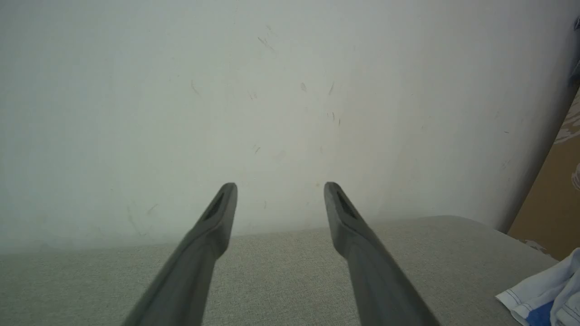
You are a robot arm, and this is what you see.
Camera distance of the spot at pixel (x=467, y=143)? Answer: 66.0 centimetres
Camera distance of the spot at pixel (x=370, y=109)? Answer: 51.7 centimetres
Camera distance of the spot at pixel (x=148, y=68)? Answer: 36.1 centimetres
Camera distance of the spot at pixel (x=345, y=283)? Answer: 28.1 centimetres
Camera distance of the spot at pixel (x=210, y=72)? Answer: 39.1 centimetres
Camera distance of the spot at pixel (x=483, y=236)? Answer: 45.8 centimetres
